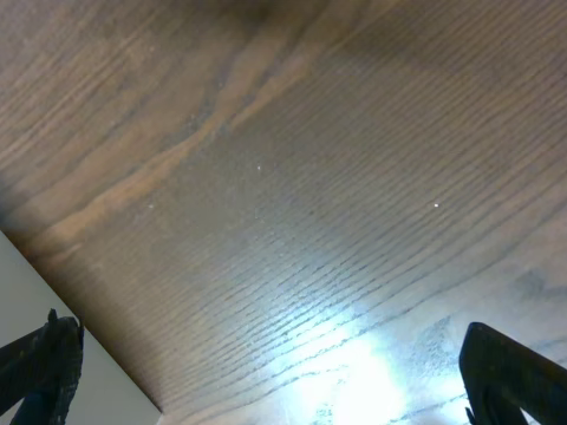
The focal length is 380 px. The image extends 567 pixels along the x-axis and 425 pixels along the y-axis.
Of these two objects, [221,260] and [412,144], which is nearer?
[412,144]

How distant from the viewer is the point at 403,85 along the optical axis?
0.755ft

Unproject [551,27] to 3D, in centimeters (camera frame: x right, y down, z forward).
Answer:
(14.9, -10.3, 21.6)

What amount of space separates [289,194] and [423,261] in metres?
0.095

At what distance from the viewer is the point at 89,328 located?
0.285 meters

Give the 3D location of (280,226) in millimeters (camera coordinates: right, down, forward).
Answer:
(-2, 9, 254)

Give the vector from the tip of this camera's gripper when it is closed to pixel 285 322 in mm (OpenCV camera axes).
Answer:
(5, 42, 171)

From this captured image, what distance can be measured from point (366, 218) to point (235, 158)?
3.66 inches

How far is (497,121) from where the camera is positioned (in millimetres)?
228

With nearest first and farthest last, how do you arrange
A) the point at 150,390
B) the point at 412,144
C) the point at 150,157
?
the point at 412,144 < the point at 150,157 < the point at 150,390

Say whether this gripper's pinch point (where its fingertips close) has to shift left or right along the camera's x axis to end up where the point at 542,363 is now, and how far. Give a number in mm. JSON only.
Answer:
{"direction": "right", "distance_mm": 52}

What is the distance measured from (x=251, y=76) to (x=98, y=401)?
0.239m

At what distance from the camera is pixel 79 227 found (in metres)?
0.271

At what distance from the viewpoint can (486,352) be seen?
0.285 feet

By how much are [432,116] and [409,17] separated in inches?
2.32

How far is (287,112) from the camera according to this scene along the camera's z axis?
241 mm

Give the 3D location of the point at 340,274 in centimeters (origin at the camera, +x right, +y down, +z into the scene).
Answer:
(3.8, 4.1, 25.5)

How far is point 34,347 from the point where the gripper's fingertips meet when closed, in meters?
0.051

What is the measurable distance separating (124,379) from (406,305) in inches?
8.43

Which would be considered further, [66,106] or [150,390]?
[150,390]

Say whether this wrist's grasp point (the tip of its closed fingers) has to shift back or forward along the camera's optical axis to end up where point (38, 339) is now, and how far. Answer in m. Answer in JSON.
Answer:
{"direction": "back", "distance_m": 0.018}

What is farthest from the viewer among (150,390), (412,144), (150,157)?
(150,390)

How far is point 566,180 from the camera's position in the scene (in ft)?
0.752

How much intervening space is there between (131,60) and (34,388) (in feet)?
0.730

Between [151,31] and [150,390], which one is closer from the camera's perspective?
[151,31]

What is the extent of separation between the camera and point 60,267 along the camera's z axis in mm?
279

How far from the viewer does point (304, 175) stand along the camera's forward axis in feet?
0.809
